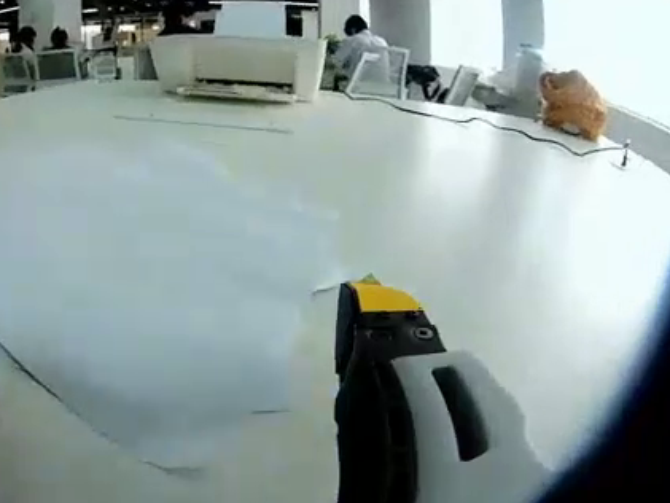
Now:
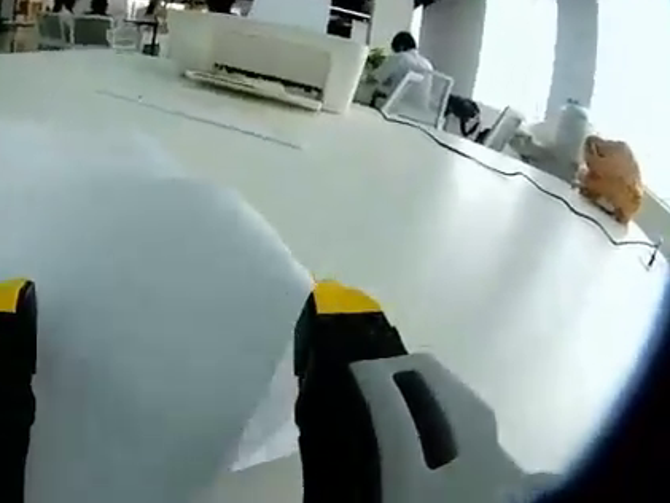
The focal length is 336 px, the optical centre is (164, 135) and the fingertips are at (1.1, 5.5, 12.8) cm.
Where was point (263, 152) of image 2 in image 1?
[263, 140]
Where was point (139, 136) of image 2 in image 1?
[157, 148]
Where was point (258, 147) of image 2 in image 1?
[258, 137]
